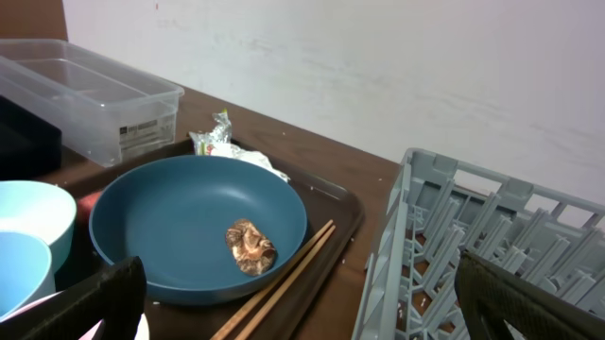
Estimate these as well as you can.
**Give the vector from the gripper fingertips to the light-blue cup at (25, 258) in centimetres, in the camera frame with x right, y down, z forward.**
(-17.6, 2.3, 10.2)

